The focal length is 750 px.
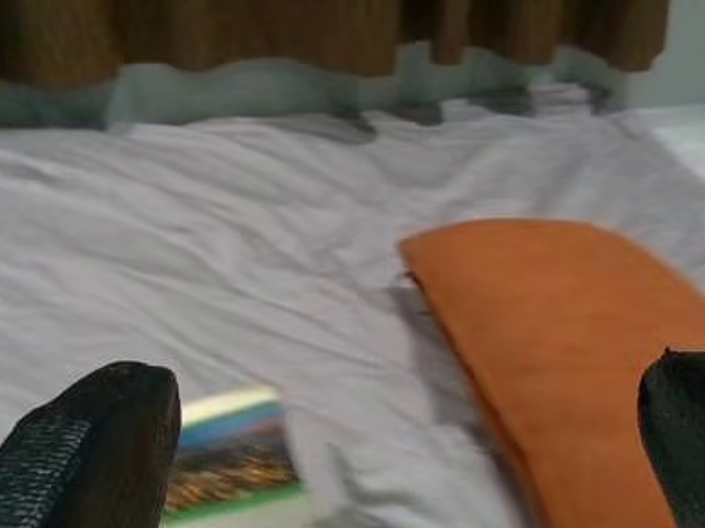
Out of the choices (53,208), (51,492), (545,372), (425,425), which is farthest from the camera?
(53,208)

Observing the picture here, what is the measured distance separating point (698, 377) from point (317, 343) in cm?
55.8

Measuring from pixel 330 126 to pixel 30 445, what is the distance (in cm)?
101.6

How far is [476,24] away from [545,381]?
750 millimetres

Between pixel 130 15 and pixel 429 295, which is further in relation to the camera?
pixel 130 15

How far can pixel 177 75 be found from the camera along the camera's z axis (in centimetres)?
104.4

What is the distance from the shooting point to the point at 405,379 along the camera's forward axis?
1.953 ft

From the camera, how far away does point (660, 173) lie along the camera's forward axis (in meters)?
0.949

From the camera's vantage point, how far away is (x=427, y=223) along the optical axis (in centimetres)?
83.6

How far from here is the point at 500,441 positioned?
1.374 ft

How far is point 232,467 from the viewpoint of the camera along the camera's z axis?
502 mm

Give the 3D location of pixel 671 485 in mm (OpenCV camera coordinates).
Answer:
(42, 29, 93)

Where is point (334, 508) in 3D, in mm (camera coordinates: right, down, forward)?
(-12, 158, 465)

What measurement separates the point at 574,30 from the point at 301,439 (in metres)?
0.820

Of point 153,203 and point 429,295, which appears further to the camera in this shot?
point 153,203

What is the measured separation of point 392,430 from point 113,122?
27.58 inches

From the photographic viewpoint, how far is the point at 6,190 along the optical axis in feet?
2.810

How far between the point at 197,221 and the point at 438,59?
1.367 feet

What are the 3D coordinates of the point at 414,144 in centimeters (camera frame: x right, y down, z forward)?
(8.4, -15.9, 101.7)

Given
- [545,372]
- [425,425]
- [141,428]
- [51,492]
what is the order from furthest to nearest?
[425,425] → [545,372] → [141,428] → [51,492]

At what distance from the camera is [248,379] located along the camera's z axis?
59.2cm

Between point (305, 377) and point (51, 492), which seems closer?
point (51, 492)

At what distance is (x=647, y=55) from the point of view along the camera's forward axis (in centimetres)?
106.4
